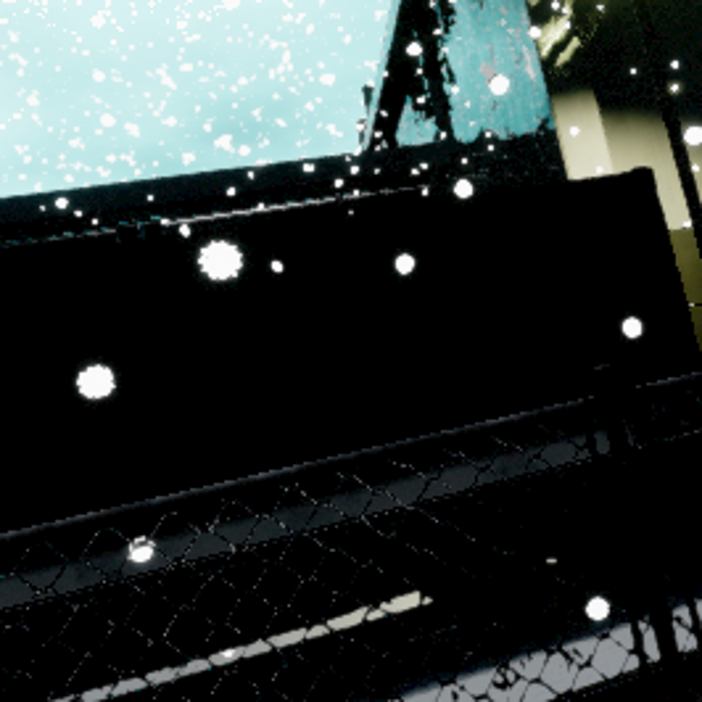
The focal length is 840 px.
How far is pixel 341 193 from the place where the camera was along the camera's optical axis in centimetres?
2497

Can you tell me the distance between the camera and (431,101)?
86.5ft

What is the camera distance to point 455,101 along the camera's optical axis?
83.1 feet

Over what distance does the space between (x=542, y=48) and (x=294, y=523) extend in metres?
12.3

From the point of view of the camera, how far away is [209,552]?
23.7ft

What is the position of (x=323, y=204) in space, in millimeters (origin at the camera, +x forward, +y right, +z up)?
(24595, -678, 4304)

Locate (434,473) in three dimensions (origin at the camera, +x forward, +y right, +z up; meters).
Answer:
(7.48, 0.76, -1.03)

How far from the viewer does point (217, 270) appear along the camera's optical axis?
3581mm

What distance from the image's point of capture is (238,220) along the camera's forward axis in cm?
2437

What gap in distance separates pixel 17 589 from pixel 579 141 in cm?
1254

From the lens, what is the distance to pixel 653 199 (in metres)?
7.91

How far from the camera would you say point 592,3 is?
55.1 ft

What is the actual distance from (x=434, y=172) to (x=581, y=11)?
32.4 feet

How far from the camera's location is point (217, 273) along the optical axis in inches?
141

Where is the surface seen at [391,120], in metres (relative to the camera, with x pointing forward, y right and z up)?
(34.77, 1.76, 9.72)
